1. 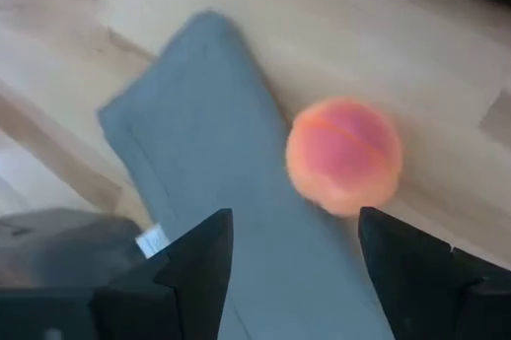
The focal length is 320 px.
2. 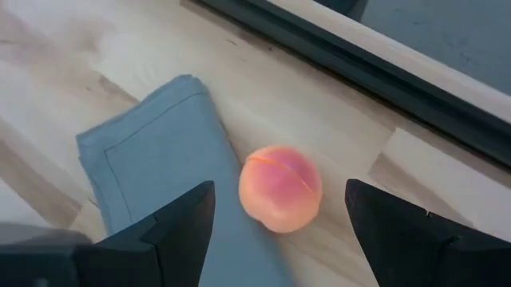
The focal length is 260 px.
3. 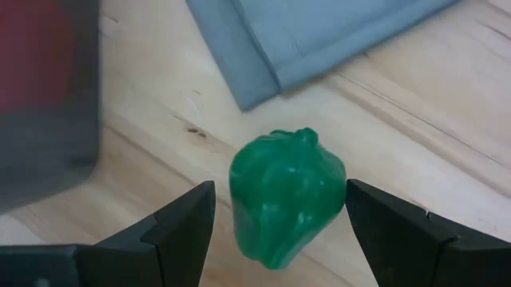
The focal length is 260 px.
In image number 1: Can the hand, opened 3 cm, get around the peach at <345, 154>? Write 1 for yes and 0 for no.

0

